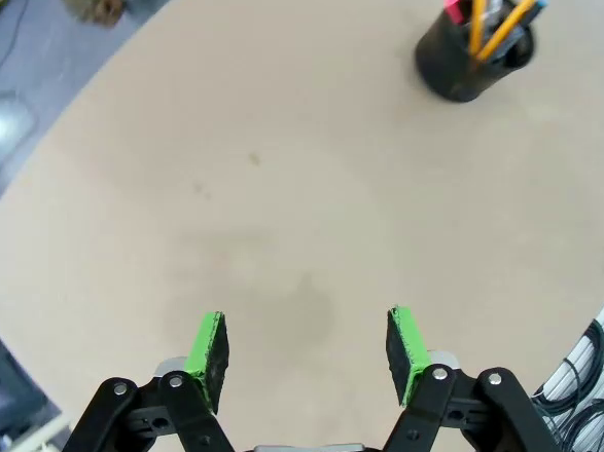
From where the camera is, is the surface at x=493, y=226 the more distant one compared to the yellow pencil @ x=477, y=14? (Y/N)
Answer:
Y
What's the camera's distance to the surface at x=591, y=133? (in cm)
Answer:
Measured from the camera, the surface at x=591, y=133 is 33.0 cm away.
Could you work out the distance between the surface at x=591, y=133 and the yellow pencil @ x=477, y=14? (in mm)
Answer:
From the surface at x=591, y=133 to the yellow pencil @ x=477, y=14 it is 228 mm.
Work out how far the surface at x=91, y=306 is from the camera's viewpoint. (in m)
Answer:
In camera coordinates, the surface at x=91, y=306 has a depth of 0.329 m.
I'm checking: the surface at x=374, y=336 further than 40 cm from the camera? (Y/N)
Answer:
N
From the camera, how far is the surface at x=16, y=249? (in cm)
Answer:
In this image, the depth of the surface at x=16, y=249 is roughly 32.5 cm.
